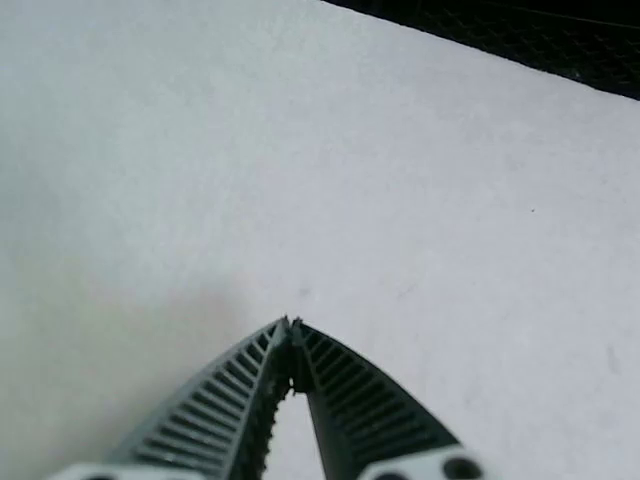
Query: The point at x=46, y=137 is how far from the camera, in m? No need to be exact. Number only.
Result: 0.18
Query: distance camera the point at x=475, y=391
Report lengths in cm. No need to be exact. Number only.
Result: 16
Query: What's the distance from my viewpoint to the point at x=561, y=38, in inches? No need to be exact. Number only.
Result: 9
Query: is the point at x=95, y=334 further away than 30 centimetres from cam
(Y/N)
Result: N
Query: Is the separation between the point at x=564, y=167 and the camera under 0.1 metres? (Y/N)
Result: N
